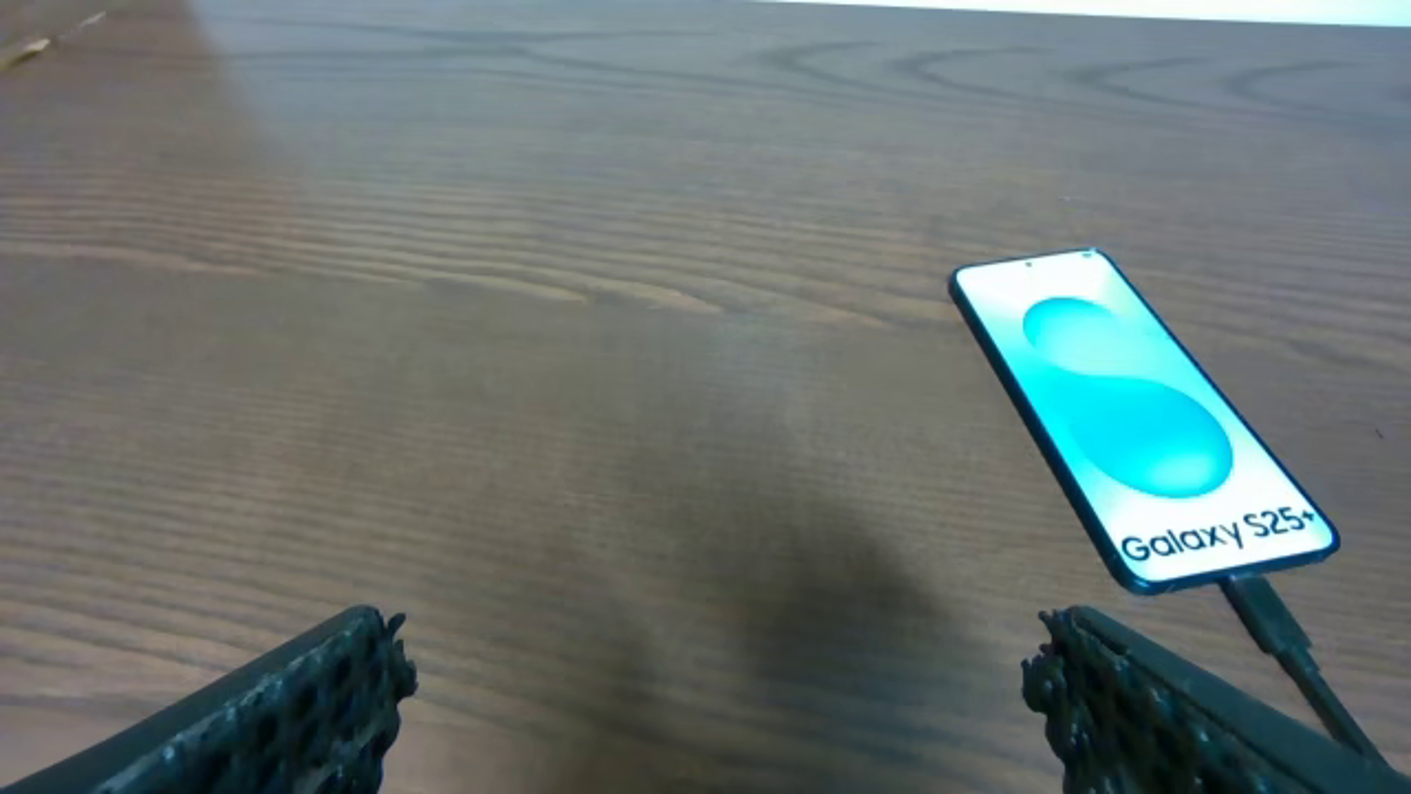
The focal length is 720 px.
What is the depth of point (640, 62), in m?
0.474
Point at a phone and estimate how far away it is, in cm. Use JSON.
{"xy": [1198, 514], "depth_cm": 23.6}
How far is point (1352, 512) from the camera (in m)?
0.244
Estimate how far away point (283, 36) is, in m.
0.515
